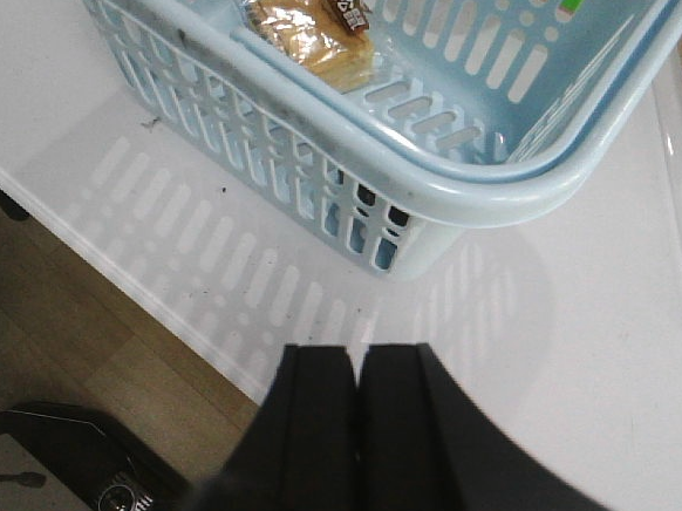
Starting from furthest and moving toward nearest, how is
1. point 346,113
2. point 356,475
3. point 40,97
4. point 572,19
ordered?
point 40,97
point 572,19
point 346,113
point 356,475

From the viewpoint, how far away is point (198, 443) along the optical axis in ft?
3.58

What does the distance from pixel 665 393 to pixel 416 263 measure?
19.2 cm

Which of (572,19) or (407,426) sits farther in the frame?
(572,19)

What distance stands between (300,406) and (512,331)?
12.48 inches

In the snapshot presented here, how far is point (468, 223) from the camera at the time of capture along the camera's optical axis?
21.3cm

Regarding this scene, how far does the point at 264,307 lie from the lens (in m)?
0.38

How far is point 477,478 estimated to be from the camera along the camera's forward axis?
0.238ft

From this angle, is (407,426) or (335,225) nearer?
(407,426)

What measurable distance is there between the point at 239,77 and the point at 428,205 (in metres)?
0.09

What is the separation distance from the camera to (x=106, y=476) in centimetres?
96.4

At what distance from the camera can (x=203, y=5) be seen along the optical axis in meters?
0.44

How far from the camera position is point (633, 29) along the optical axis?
249 mm

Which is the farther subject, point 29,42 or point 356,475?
point 29,42

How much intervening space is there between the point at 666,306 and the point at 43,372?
1070mm

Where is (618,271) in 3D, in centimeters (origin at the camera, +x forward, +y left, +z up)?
(41.0, -19.6, -1.1)

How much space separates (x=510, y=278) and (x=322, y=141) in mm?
230

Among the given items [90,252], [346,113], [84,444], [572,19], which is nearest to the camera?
[346,113]

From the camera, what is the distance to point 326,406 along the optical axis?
9.4 centimetres

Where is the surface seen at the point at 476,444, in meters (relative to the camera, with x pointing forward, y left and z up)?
(0.080, -0.018, -0.026)

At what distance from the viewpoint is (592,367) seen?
382 millimetres

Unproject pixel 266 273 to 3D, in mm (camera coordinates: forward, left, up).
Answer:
(384, 49, -12)

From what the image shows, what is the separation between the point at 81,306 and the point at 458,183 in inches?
43.99
